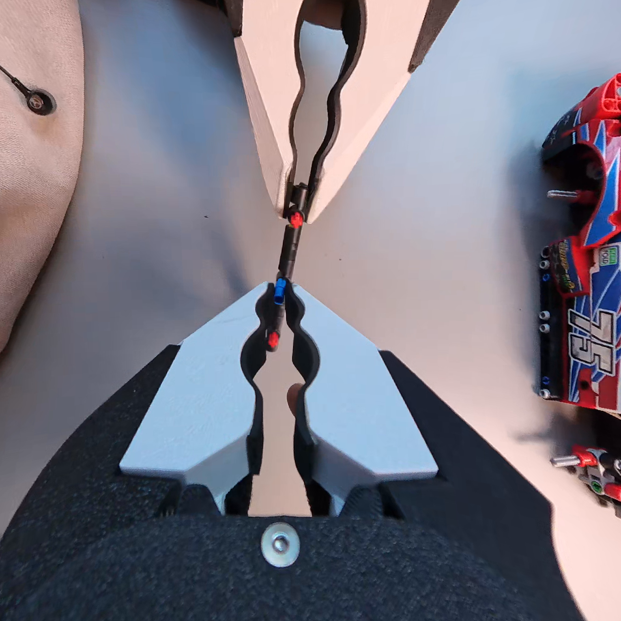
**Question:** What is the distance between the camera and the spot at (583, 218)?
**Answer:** 22.7 centimeters

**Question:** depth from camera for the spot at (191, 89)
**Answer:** 20.4 centimeters

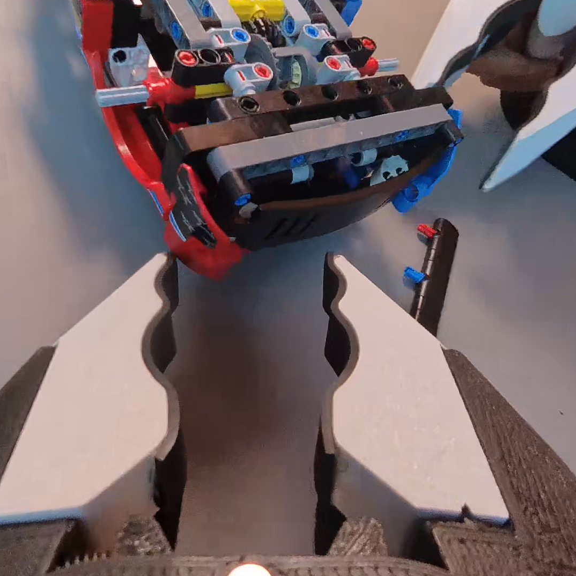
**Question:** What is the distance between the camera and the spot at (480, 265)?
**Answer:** 25.0 centimeters

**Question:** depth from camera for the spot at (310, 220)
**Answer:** 14.5 centimeters

